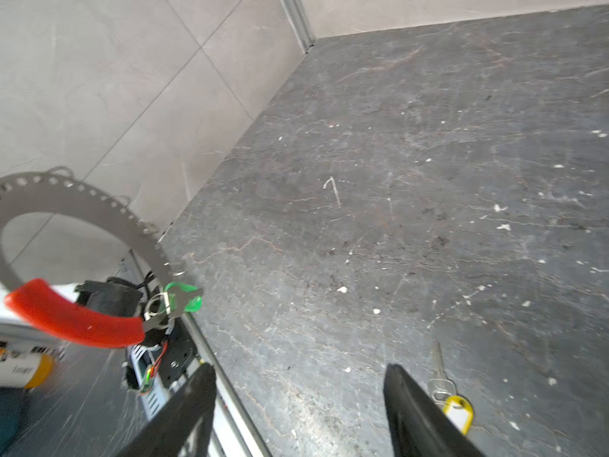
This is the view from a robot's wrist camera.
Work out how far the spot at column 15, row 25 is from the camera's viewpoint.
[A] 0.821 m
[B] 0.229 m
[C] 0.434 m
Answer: [C]
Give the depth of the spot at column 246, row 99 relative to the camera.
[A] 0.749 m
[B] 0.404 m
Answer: [A]
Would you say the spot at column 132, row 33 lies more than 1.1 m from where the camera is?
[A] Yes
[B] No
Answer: [B]
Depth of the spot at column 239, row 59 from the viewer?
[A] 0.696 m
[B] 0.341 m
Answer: [A]
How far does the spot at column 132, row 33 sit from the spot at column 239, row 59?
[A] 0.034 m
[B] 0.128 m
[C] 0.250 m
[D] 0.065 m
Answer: [C]
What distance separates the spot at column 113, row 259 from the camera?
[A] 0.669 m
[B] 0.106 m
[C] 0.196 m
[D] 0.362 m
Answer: [A]
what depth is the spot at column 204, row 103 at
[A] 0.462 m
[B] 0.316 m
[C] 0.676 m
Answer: [C]
